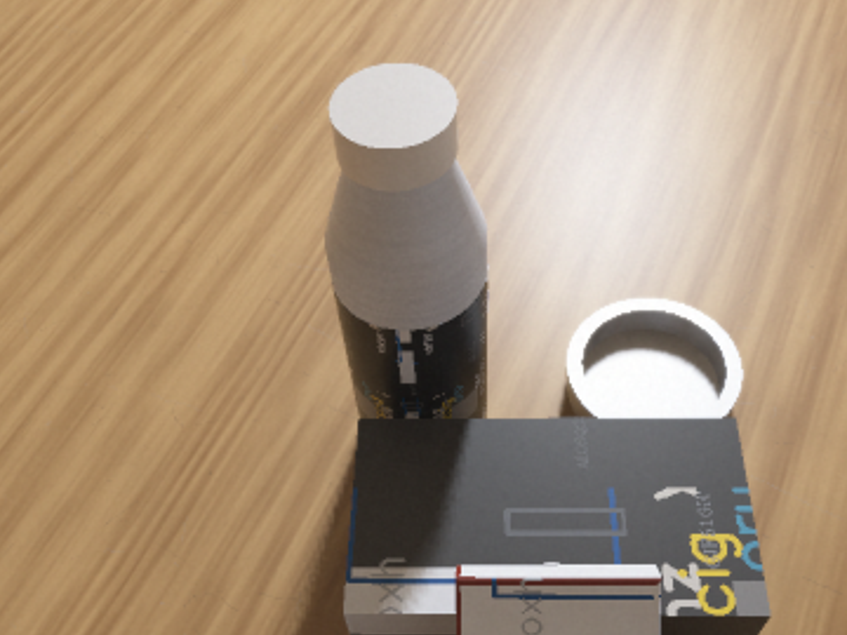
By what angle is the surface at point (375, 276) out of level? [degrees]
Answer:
72
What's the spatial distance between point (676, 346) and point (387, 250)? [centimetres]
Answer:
15.1
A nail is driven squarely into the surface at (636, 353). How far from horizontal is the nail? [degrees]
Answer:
90
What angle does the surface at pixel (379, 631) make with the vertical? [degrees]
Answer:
0
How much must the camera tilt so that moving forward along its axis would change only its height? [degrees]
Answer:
39
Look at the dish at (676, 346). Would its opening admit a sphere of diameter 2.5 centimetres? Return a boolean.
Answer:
True
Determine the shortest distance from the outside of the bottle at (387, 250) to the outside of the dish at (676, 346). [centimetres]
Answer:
2.9
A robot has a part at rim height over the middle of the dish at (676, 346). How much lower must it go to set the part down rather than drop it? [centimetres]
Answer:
1.1
